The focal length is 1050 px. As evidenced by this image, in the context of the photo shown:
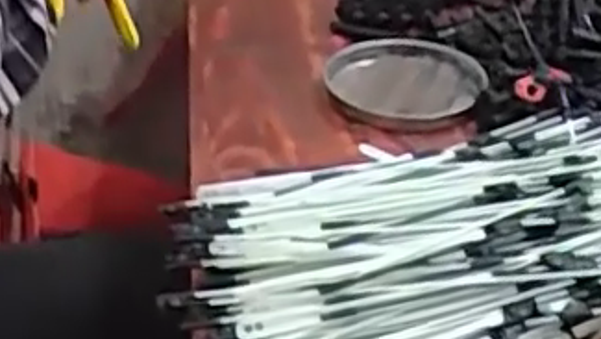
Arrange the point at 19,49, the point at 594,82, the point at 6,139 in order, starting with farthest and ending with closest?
the point at 6,139 > the point at 594,82 > the point at 19,49

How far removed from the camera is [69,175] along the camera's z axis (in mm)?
1111

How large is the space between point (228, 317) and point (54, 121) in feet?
3.104

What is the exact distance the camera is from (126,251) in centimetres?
85.7

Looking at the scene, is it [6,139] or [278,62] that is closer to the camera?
[278,62]

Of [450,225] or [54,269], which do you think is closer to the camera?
[450,225]

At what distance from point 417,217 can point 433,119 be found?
21.7cm

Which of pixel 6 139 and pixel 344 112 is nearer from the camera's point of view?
pixel 344 112

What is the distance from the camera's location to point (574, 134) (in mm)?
710

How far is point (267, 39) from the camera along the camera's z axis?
2.906 ft

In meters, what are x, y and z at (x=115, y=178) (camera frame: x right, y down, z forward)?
(-0.189, 0.008, 1.111)

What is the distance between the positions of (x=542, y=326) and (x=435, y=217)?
0.086m

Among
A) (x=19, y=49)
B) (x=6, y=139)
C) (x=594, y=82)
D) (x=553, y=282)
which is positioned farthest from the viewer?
(x=6, y=139)

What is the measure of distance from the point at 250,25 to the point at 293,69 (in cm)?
5.3

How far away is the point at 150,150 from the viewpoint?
1592mm

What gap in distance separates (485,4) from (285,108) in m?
0.281

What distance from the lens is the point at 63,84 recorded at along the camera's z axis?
4.524 ft

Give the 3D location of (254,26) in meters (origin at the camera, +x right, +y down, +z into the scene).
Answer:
(-0.039, -0.121, 0.893)

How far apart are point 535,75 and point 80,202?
52.0cm

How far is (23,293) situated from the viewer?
0.876 metres

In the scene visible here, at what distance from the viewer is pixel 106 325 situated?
33.41 inches

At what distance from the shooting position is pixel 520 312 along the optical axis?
0.585 meters

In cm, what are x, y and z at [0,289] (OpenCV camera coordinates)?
(-23.8, 9.5, 88.1)
